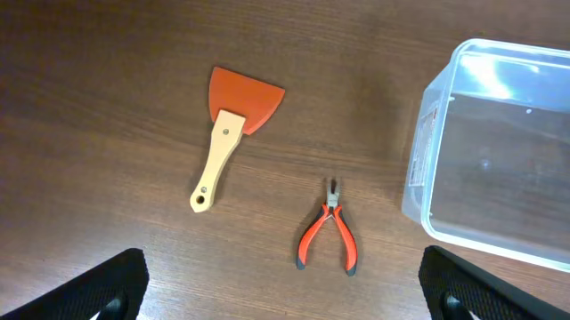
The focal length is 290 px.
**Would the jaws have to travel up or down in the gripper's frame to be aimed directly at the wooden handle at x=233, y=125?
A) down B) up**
A

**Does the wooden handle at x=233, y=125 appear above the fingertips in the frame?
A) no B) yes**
B

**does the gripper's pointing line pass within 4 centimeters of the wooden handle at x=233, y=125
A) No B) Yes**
A

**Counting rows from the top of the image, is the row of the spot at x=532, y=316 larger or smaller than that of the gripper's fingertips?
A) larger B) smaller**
A

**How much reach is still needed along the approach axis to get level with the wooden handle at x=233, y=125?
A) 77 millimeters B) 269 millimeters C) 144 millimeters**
B

